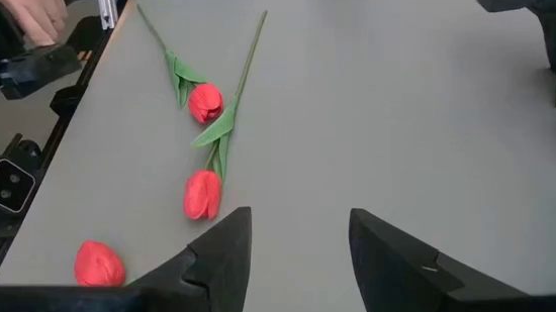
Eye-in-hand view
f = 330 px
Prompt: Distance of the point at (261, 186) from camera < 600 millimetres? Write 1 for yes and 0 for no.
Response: 1

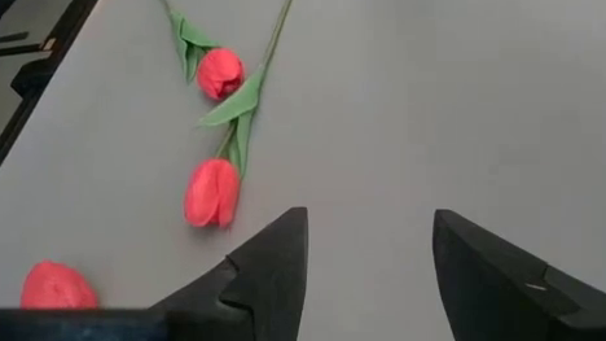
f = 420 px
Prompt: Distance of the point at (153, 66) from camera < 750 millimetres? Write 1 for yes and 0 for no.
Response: 1

